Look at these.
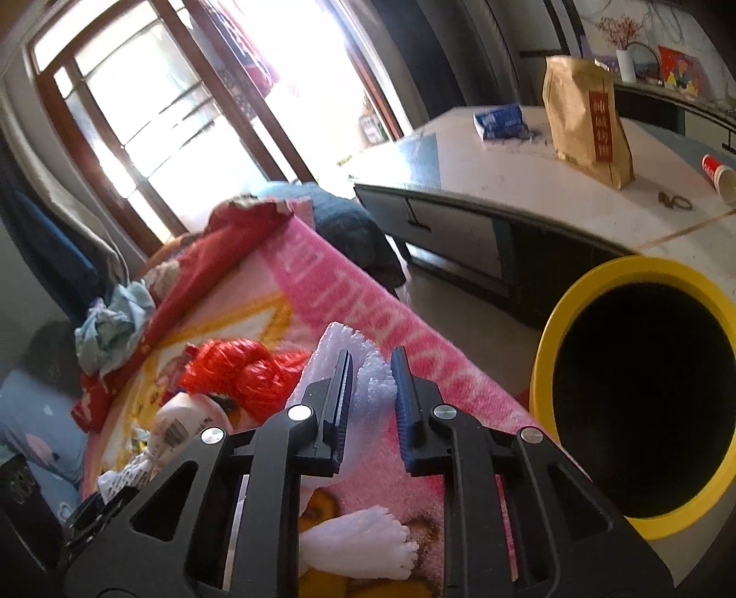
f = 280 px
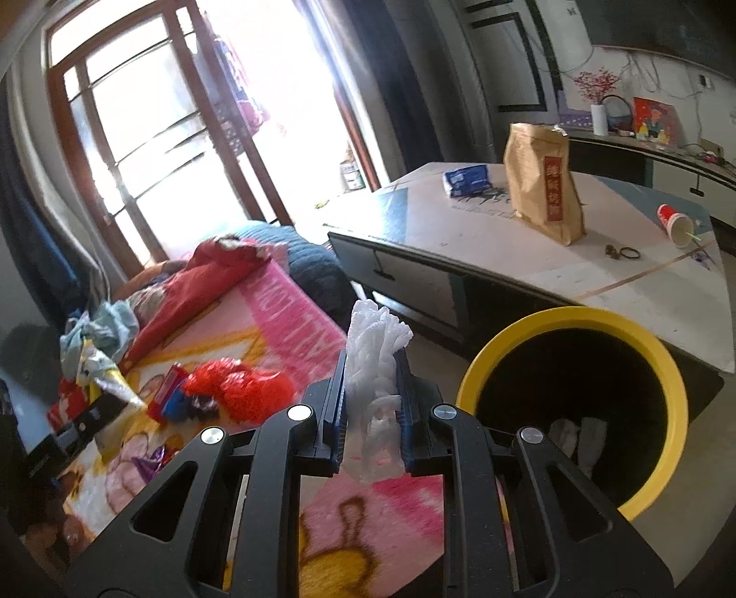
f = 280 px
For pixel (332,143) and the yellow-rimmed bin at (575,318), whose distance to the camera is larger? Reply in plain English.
Farther: pixel (332,143)
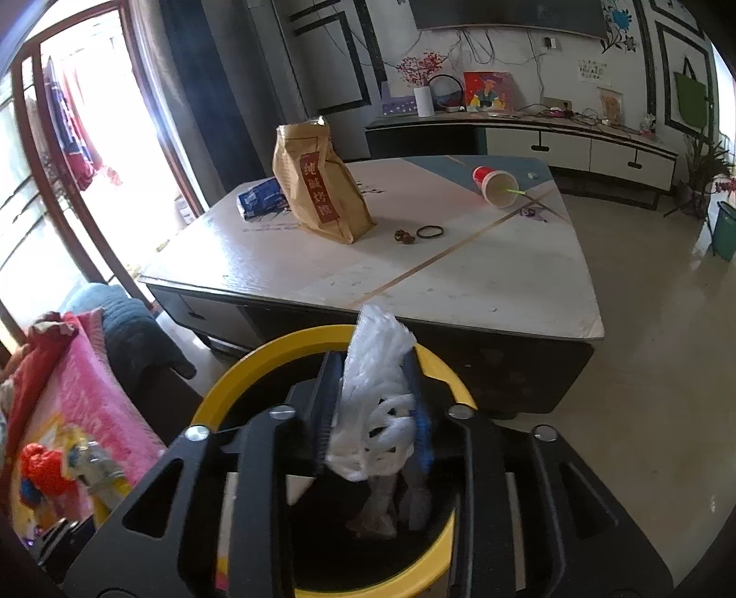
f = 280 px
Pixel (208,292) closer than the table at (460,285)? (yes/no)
no
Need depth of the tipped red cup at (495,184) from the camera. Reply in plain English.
I'd say 505 millimetres.
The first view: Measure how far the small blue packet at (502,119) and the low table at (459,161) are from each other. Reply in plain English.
227 millimetres
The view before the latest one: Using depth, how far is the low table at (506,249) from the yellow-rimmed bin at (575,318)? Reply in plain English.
Roughly 316 millimetres in a straight line.
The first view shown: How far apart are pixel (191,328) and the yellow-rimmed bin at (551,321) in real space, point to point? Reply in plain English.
506 millimetres
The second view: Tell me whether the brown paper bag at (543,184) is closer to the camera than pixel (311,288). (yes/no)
yes
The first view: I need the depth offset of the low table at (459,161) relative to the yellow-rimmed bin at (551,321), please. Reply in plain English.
The low table at (459,161) sits 470 millimetres further back.
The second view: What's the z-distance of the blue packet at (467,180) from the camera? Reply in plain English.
That's 843 millimetres.
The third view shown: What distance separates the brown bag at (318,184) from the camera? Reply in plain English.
The brown bag at (318,184) sits about 477 millimetres away.
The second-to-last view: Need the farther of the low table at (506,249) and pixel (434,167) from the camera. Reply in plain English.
My answer is pixel (434,167).
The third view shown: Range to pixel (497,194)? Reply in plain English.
Roughly 514 millimetres from the viewpoint.
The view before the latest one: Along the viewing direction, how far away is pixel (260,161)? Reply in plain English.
Roughly 1500 millimetres from the viewpoint.
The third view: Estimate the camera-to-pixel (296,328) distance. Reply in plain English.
Roughly 513 millimetres from the viewpoint.
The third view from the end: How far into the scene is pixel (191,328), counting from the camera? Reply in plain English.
The depth is 413 millimetres.
